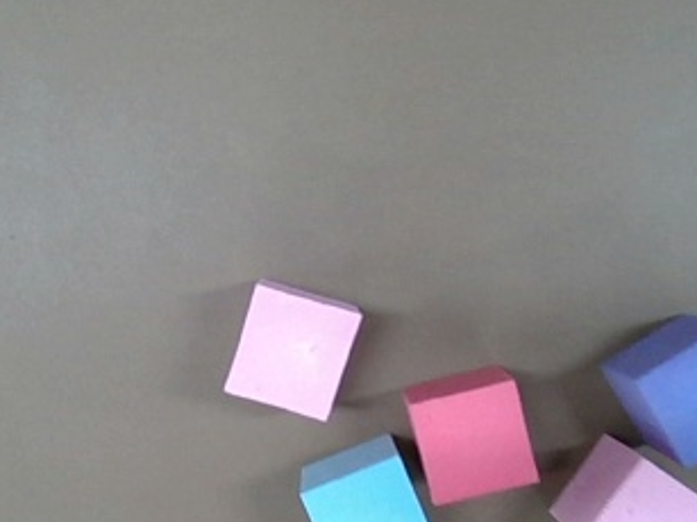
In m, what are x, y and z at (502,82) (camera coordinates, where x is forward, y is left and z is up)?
(0.542, -0.090, 0.103)

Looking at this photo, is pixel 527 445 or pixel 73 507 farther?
pixel 73 507

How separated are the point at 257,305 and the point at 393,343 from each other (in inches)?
4.13

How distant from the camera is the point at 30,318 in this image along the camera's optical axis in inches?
20.86

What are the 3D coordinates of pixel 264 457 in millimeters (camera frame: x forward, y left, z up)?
(538, 52, -122)

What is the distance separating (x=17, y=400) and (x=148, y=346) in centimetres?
9.0

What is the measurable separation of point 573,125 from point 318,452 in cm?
24.8

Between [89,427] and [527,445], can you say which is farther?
[89,427]

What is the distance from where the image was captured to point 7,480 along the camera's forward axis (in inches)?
20.88

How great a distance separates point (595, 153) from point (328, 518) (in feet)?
0.878

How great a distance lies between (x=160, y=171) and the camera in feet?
1.748

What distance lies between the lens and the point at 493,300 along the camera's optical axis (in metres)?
0.544

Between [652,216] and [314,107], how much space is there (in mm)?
213

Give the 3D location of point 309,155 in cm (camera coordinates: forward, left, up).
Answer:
(53.7, 2.4, 6.2)

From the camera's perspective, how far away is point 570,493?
0.534 meters

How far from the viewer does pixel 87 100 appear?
0.530 m

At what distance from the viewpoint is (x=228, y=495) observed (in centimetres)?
53.7

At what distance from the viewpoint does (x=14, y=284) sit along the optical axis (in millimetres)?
529

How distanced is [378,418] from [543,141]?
193 millimetres

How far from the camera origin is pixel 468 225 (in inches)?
21.34

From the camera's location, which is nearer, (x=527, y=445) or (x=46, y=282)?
(x=527, y=445)
